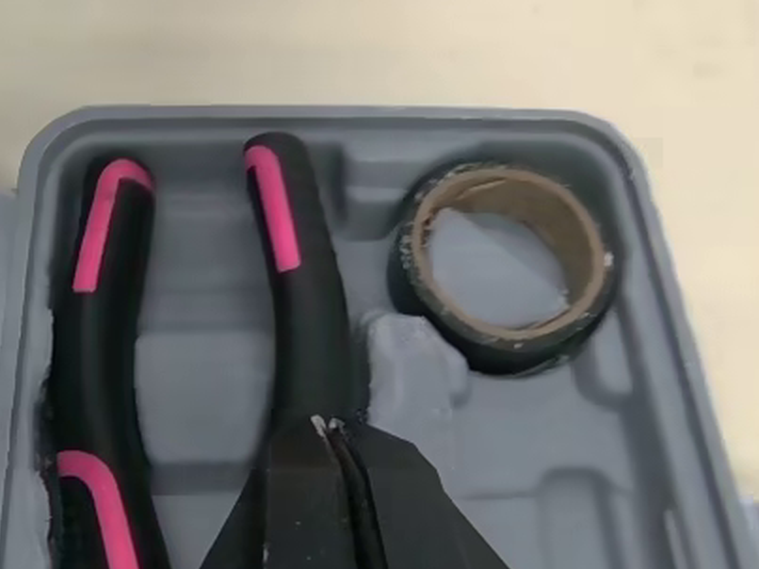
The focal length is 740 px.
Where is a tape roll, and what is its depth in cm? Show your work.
Location: (507, 347)
Endpoints: (412, 190), (589, 335)
Size in the image = √((589 − 412)² + (335 − 190)²) = 229 px
Real size ≈ 4.2 cm
Distance = focal length × real size ÷ size in the image = 740 × 4.2 ÷ 229 = 13.6 cm
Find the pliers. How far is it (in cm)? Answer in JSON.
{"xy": [112, 513], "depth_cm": 11.0}
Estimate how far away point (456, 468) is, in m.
0.125
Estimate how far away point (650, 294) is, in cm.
13.4
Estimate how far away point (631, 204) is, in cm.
13.9
